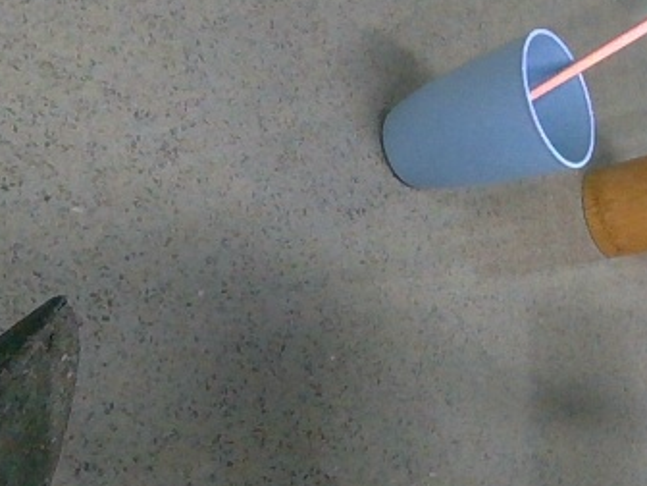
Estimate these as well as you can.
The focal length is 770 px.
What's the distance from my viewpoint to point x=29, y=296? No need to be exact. I'd say 27 cm.
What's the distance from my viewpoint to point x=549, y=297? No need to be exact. I'd say 56 cm.
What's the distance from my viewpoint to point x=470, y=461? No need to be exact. I'd say 45 cm.
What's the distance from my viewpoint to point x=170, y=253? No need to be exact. I'd say 32 cm.
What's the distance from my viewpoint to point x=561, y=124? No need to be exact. I'd say 43 cm.
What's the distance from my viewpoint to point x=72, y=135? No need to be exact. I'd say 30 cm.
